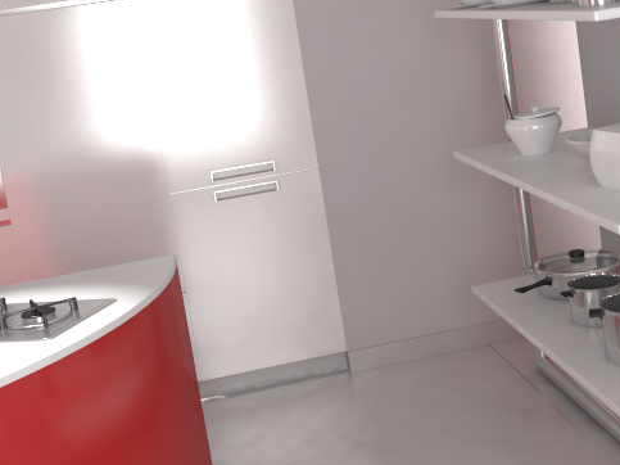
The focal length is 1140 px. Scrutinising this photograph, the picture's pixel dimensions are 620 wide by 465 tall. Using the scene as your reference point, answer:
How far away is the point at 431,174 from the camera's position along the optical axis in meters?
4.64

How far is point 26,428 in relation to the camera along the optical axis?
8.16 ft

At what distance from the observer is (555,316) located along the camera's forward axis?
3697 millimetres

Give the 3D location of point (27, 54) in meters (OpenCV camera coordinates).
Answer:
(-1.06, -0.67, 4.33)

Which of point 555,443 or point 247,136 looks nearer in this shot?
point 555,443

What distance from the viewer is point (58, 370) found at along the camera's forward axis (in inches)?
101

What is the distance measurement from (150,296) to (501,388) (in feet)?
5.98

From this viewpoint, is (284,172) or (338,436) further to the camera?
(284,172)

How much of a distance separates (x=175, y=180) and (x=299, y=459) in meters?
1.21

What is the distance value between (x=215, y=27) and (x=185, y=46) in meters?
0.14

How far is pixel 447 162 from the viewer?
4645mm

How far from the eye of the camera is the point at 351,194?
461cm

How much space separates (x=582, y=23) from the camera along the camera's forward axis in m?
4.15

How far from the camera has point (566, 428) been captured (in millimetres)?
3847

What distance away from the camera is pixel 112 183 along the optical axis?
4462 millimetres

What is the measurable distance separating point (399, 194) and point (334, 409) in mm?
904

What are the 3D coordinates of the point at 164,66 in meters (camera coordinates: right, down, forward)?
(-0.56, -0.64, 4.41)

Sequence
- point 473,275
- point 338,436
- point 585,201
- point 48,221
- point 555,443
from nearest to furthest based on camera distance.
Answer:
1. point 585,201
2. point 555,443
3. point 338,436
4. point 48,221
5. point 473,275

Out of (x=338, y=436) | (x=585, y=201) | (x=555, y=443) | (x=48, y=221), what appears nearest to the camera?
(x=585, y=201)

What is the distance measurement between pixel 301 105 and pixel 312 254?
0.61 metres

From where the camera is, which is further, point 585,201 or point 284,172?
point 284,172

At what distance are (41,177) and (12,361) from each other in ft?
6.53

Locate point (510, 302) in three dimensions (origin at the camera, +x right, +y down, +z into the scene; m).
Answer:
(0.69, 0.24, 3.93)
